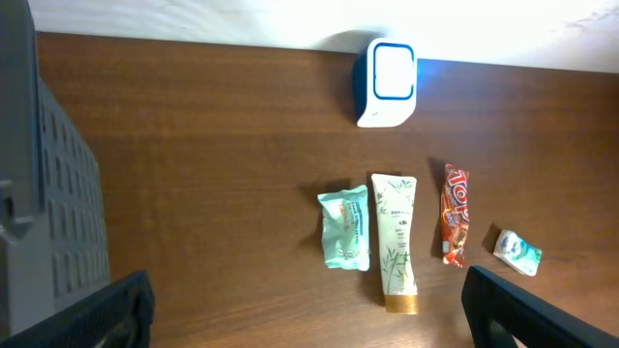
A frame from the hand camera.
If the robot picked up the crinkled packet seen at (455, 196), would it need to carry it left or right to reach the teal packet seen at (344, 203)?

Left.

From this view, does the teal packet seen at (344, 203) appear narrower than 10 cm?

Yes.

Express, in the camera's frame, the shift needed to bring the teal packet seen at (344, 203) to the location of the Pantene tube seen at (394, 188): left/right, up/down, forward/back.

Right: 8.6 cm, then up: 2.1 cm, then forward: 5.0 cm.

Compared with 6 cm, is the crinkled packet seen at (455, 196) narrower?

Yes.

